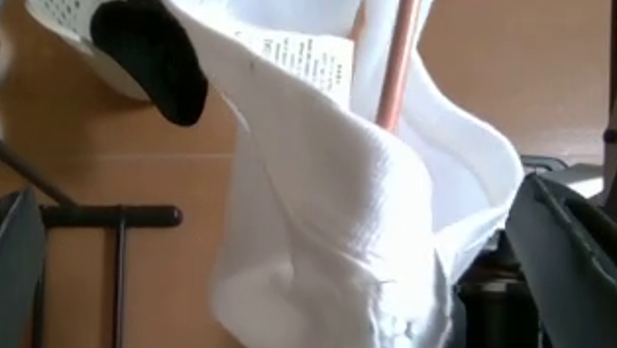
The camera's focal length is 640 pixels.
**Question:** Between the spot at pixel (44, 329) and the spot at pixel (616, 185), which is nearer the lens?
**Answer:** the spot at pixel (616, 185)

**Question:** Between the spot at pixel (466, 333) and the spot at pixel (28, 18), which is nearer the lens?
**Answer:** the spot at pixel (466, 333)

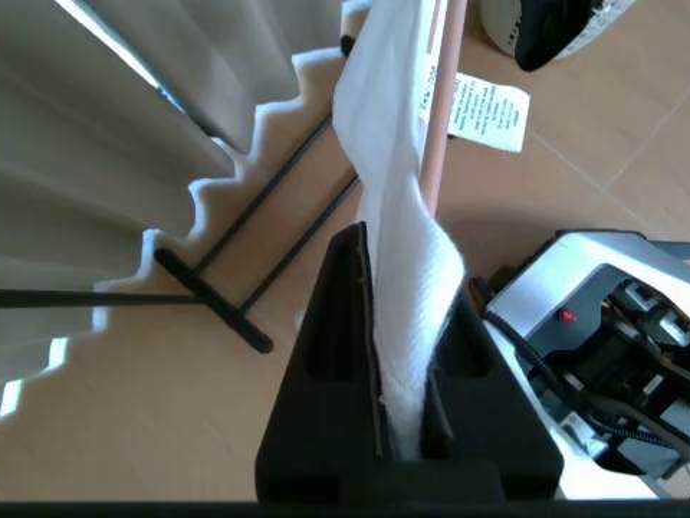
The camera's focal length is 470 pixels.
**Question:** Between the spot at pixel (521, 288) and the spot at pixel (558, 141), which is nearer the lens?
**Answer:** the spot at pixel (521, 288)

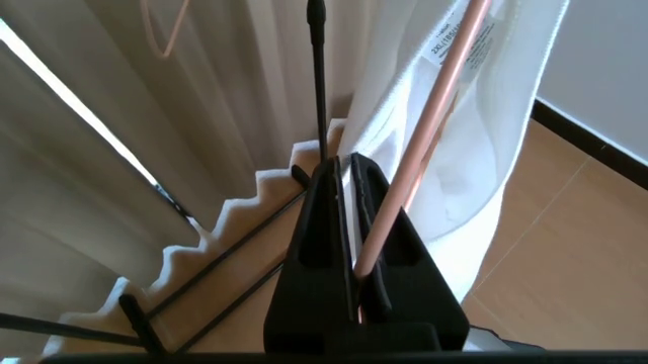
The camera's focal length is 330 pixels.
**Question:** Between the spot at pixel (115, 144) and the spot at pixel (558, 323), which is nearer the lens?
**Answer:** the spot at pixel (115, 144)

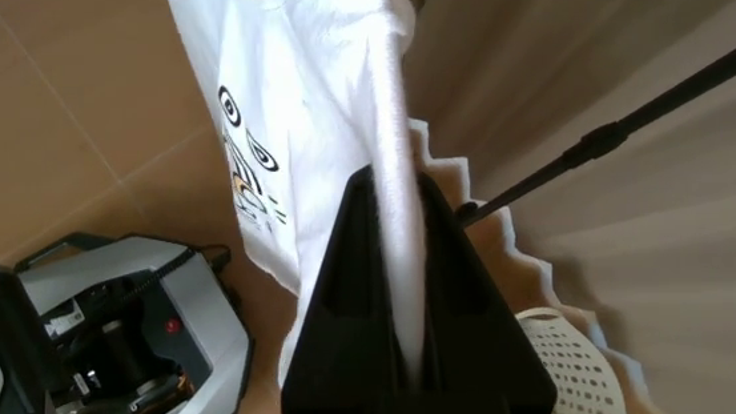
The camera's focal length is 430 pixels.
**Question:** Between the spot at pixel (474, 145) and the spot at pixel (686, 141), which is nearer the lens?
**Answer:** the spot at pixel (686, 141)

